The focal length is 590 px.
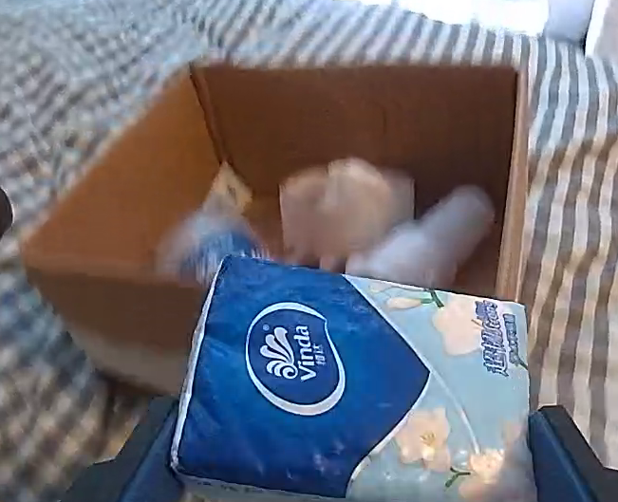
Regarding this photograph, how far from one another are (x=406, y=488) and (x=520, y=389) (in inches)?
1.30

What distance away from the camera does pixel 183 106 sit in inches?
14.61

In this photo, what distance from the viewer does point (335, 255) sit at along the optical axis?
0.331 m

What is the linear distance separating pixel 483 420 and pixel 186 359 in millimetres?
172

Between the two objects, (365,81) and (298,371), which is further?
(365,81)

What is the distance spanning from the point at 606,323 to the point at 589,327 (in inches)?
0.47

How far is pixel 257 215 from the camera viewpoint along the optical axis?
16.28 inches

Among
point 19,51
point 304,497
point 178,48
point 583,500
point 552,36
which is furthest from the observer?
point 552,36

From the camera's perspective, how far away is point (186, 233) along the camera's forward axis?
31.9 cm

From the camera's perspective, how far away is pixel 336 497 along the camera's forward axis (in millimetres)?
99

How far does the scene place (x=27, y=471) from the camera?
10.67 inches

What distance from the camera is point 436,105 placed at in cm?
34.0

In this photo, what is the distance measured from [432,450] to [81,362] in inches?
10.62

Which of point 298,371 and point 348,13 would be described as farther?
point 348,13

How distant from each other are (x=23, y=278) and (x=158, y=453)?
30.3 centimetres

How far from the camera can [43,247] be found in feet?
0.887

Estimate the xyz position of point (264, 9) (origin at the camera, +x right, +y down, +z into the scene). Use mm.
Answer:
(-52, -261, 597)

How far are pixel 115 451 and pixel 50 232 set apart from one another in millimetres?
122

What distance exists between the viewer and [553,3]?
1957 mm

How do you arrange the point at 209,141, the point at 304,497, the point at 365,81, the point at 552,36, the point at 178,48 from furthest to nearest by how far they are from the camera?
the point at 552,36 → the point at 178,48 → the point at 209,141 → the point at 365,81 → the point at 304,497

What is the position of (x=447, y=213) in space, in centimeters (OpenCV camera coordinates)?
(8.0, -2.2, 33.3)

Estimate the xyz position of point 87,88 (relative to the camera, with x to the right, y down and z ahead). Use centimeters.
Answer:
(-19.2, -13.9, 46.7)

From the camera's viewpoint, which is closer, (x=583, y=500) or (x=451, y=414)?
(x=583, y=500)
